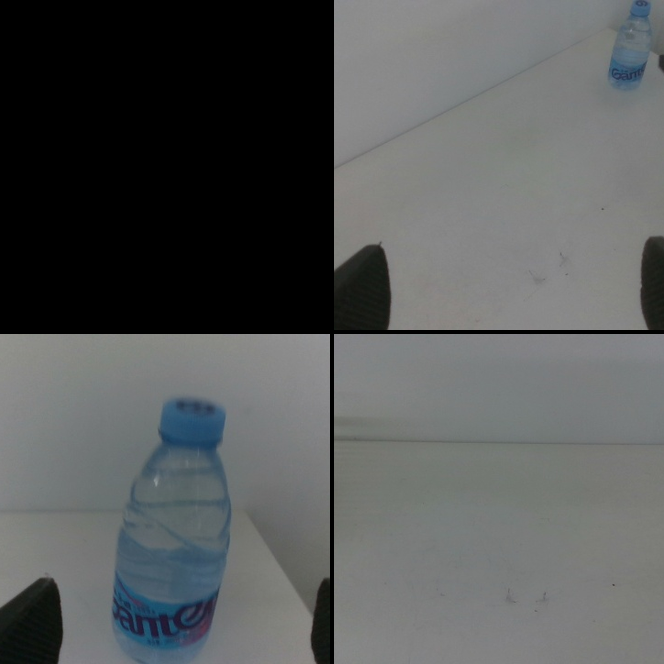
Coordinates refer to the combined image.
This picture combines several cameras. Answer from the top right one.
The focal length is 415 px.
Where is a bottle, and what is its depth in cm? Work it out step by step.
Position in the image: (631, 55)
Edges: (616, 40), (650, 48)
Span in the image = sqrt((650 - 616)^2 + (48 - 40)^2) = 35 px
True span: about 6.3 cm
Depth = focal length * true span / span in the image = 415 * 6.3 / 35 = 74.7 cm
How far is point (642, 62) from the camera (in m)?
0.744
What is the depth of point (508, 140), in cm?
73.4
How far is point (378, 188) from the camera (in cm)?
67.9
